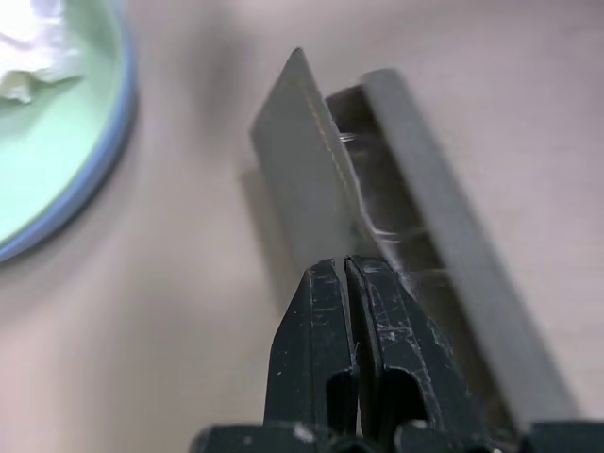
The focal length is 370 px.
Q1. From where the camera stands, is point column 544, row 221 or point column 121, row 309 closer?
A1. point column 544, row 221

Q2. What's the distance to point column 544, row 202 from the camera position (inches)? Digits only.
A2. 5.8

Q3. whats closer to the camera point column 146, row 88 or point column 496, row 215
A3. point column 496, row 215

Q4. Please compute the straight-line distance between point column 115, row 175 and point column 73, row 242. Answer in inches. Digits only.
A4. 1.6

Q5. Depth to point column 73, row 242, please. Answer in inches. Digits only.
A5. 7.4

